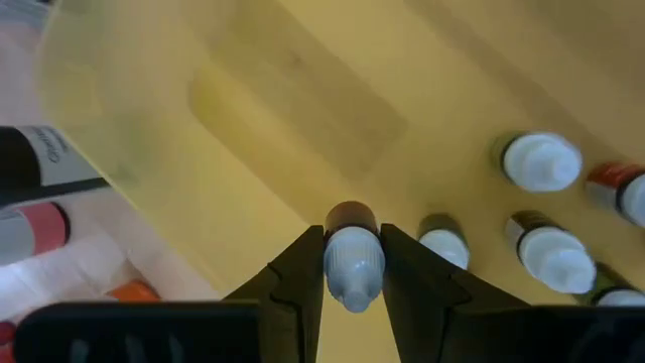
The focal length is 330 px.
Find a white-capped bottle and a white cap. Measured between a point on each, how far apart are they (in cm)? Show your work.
White-capped bottle: pixel (556, 260), depth ≈ 9.8 cm
White cap: pixel (355, 257), depth ≈ 8.4 cm
Difference in the image plane ≈ 6.3 cm
Depth difference = 9.8 − 8.4 = 1.4 cm
Total distance = √(difference in the image plane² + depth difference²) = √(6.3² + 1.4²) = 6.5 cm
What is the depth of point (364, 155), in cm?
15.0
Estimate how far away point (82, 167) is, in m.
0.148
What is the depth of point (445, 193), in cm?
14.3
